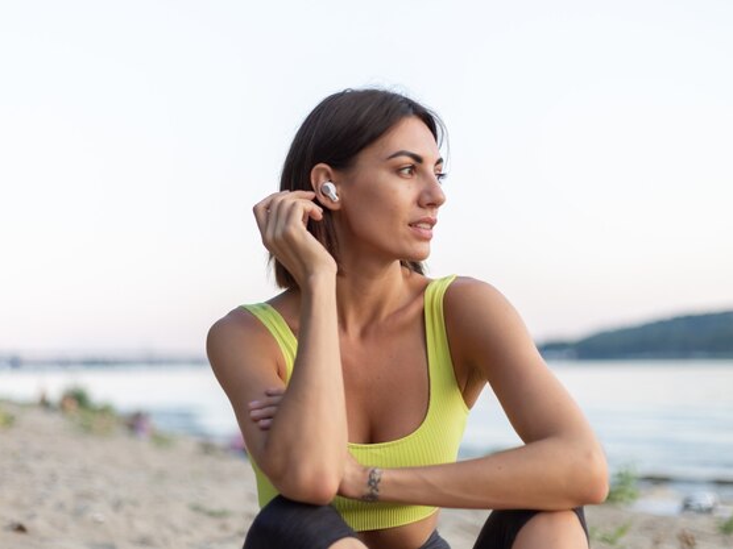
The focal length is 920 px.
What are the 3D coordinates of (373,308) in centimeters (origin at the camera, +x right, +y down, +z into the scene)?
(2, 10, 265)

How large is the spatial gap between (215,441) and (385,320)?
16.9 meters

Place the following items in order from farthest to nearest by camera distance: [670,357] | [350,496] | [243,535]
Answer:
[670,357], [243,535], [350,496]

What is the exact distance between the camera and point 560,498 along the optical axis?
219cm

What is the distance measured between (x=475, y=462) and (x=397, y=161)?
0.81 m

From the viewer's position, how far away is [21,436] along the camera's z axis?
10.6m

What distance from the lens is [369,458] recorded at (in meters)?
2.38

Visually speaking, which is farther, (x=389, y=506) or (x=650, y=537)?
(x=650, y=537)

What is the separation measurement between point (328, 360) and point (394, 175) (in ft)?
1.77

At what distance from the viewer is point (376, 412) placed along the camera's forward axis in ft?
8.21

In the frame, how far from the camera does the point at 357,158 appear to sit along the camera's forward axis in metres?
2.46

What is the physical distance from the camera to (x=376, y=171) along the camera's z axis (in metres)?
2.44

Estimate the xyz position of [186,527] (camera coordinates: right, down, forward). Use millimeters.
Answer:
(-1071, 1506, 5444)

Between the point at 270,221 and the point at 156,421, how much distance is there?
2421 cm

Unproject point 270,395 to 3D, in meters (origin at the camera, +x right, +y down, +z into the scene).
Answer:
(-0.24, 0.30, 2.29)

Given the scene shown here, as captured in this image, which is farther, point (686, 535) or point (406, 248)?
point (686, 535)

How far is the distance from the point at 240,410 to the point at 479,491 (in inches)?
25.1

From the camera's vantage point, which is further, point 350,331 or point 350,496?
point 350,331

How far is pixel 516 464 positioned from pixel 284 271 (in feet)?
3.09

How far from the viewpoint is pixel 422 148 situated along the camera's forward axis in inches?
97.8

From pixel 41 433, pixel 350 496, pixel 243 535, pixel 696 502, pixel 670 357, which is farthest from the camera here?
pixel 670 357

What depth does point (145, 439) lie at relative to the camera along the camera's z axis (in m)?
15.2

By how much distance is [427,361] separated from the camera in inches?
99.6
